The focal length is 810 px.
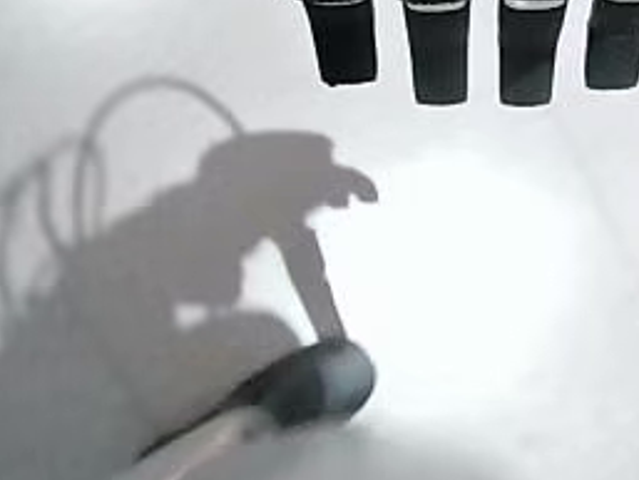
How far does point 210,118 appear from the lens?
0.466 metres

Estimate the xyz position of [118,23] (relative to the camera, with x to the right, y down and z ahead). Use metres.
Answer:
(-0.108, -0.119, 0.463)

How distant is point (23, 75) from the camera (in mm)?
461

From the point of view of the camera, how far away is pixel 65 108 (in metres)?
0.462

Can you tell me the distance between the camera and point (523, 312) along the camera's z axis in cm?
47.7

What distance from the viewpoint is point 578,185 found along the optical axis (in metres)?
0.476

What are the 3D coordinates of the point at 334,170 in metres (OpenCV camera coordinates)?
(0.009, -0.040, 0.470)

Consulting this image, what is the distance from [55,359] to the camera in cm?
46.2

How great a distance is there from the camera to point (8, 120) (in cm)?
46.1

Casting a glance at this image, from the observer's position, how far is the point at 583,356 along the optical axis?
18.86 inches

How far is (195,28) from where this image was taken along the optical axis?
465 millimetres

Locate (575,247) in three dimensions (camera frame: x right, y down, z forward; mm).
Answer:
(155, 6, 478)
